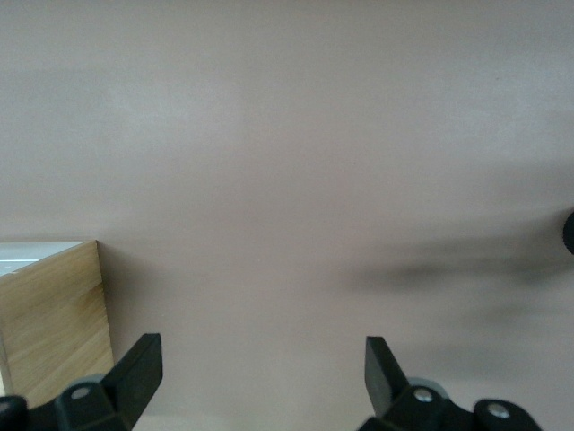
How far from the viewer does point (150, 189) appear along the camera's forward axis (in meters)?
0.559

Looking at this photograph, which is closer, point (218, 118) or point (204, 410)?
point (218, 118)

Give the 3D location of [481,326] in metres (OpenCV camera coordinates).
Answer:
(0.314, 0.179, 0.564)

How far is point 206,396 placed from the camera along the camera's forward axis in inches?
24.56

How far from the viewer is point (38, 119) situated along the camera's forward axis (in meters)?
0.549

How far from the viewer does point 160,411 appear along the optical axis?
63.7 cm

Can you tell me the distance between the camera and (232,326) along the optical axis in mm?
595

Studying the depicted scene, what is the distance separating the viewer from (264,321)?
0.589 metres

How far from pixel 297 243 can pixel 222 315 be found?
18.1cm

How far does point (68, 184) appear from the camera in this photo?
0.566 meters

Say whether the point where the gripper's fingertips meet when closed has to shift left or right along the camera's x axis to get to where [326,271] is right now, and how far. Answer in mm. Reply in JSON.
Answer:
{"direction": "right", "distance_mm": 70}

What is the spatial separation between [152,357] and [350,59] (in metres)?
0.483

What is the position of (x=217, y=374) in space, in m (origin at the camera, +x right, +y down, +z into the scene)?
(-0.128, 0.281, 0.614)

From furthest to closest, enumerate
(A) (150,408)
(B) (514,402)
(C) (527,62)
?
(A) (150,408) > (B) (514,402) > (C) (527,62)

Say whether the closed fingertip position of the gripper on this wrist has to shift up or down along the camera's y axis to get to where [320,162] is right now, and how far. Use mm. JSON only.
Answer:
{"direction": "up", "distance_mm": 144}

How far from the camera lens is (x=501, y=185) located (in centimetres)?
52.1

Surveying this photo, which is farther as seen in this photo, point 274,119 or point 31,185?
point 31,185

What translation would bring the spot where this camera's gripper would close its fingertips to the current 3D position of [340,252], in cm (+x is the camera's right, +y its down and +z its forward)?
(9.3, -0.2, 39.4)

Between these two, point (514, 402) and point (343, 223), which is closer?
point (343, 223)

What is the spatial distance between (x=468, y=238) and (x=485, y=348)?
0.193 m

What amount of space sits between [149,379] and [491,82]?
1.846 feet

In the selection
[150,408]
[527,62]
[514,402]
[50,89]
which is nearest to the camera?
[527,62]

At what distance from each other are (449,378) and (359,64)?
532 millimetres

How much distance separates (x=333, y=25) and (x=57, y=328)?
1.924 feet

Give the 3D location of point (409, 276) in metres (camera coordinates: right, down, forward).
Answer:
(0.193, 0.095, 0.556)

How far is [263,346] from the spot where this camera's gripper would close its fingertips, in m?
0.465

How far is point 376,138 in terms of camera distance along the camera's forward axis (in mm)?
521
